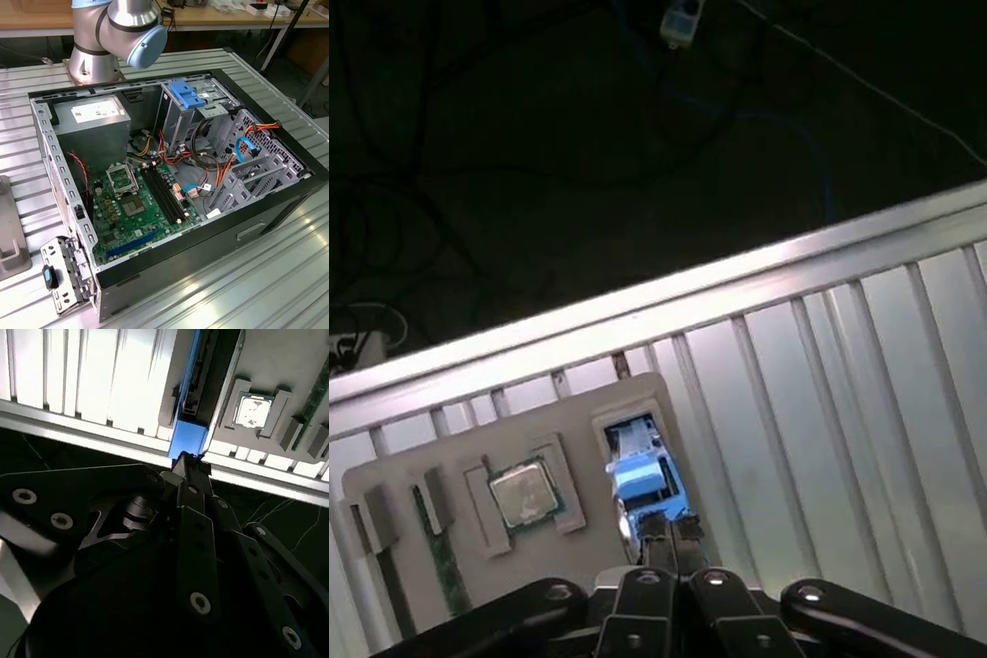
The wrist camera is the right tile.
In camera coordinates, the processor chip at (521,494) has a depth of 31.8 centimetres.
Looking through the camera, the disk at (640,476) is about 18.6 centimetres away.
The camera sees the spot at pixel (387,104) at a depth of 114.9 centimetres.
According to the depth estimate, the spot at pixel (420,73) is 115.1 centimetres from the camera.
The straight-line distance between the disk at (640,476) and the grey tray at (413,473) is 18.3 centimetres.
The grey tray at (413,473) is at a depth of 30.5 centimetres.
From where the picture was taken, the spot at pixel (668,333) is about 34.7 centimetres away.
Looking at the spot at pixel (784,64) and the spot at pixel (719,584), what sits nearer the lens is the spot at pixel (719,584).
